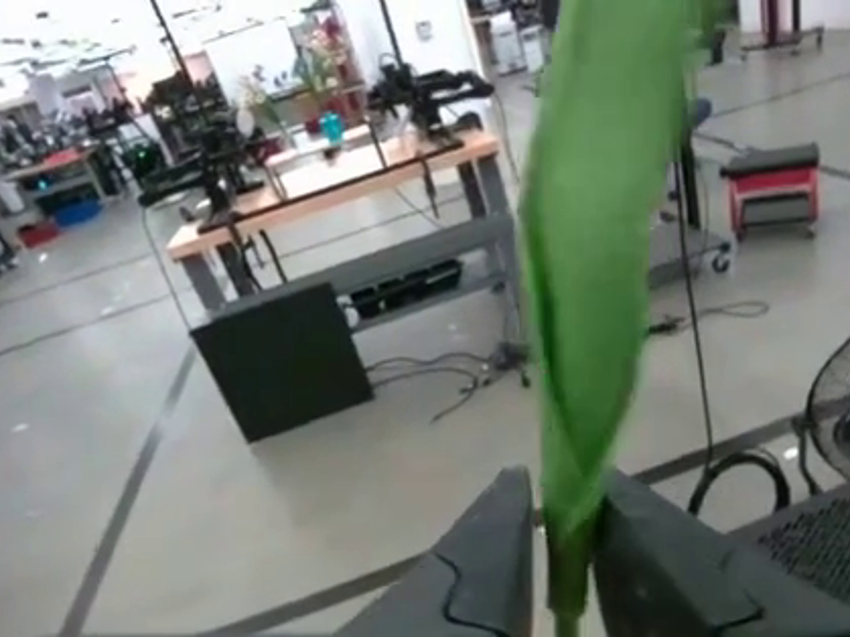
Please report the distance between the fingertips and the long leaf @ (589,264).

4.2 cm

